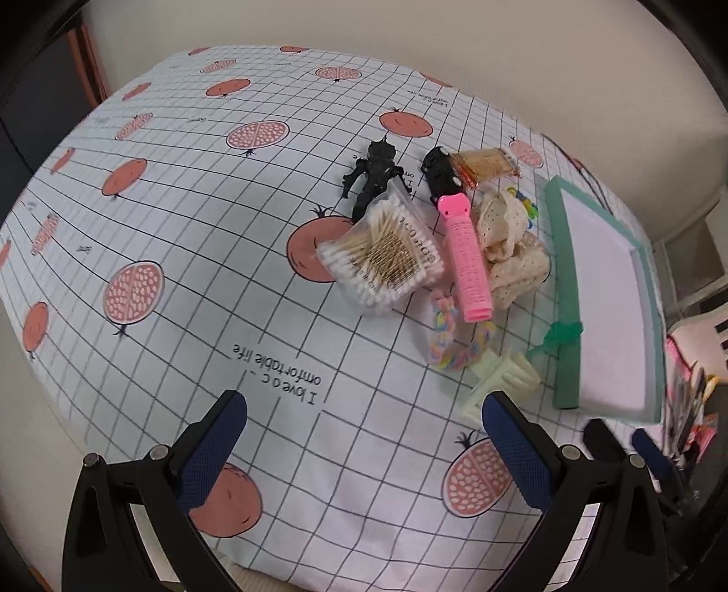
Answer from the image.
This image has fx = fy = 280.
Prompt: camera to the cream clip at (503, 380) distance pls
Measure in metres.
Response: 0.150 m

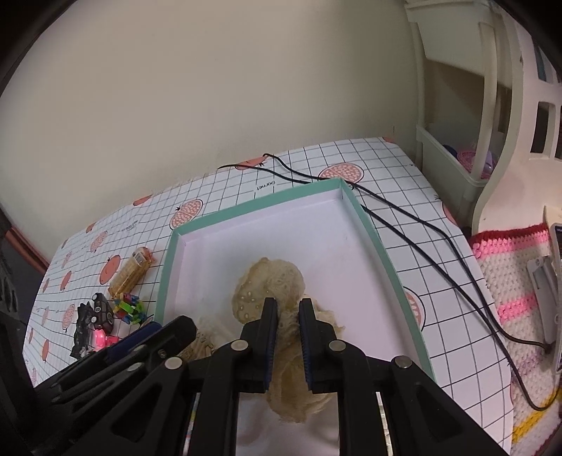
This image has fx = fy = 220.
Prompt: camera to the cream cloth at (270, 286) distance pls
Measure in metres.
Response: 0.134 m

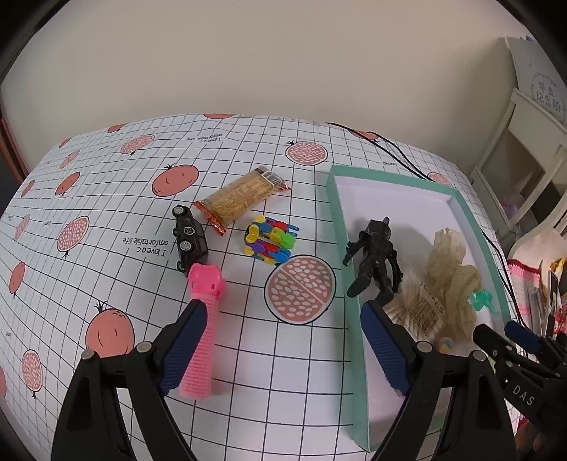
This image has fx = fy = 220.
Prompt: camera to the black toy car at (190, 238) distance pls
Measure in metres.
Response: 0.178 m

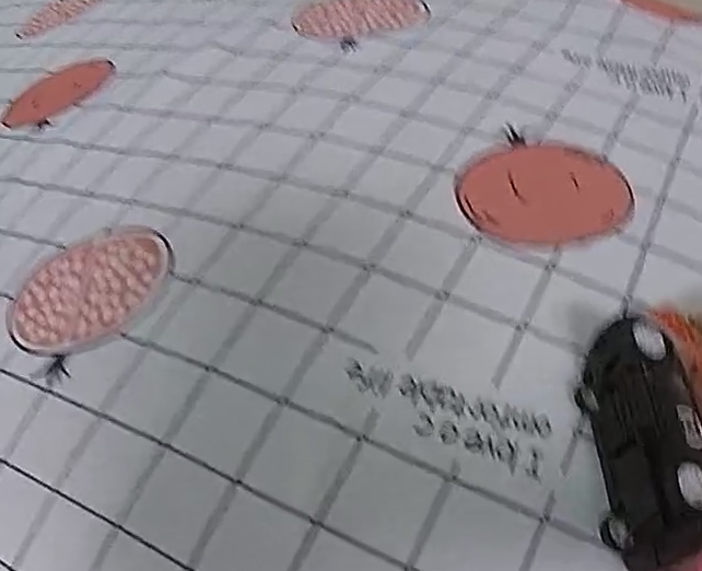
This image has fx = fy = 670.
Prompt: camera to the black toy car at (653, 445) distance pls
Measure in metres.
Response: 0.152 m

